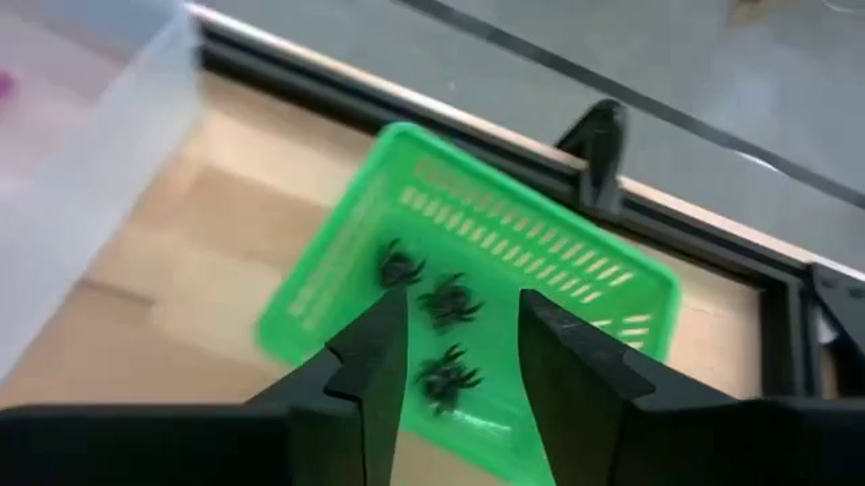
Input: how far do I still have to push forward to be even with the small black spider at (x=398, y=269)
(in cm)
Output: 11.0 centimetres.
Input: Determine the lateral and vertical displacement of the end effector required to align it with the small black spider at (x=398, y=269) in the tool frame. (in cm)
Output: Left 2.6 centimetres / down 3.6 centimetres.
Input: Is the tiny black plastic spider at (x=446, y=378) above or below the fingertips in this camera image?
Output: Below.
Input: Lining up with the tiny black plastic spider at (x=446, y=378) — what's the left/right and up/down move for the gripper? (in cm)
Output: Left 0.2 centimetres / down 8.0 centimetres.
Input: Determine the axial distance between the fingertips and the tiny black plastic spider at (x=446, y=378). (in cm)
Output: 8.1 centimetres.
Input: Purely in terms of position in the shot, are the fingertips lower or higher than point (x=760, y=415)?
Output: Higher.
